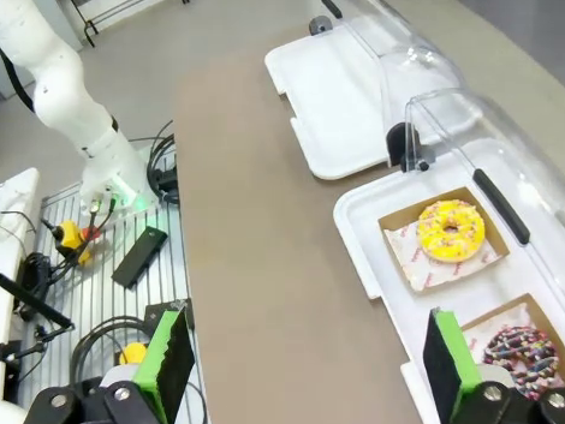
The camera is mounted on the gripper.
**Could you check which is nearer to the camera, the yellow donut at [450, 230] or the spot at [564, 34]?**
The yellow donut at [450, 230]

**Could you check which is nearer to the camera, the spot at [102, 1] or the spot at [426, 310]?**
The spot at [426, 310]

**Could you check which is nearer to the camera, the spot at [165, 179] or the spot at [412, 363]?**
The spot at [412, 363]

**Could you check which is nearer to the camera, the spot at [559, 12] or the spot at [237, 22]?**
The spot at [559, 12]

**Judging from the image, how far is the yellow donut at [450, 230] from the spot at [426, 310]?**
0.12 meters

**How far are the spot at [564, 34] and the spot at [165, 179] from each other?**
2.47 meters

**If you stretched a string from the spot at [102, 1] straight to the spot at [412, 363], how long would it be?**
4.16 meters

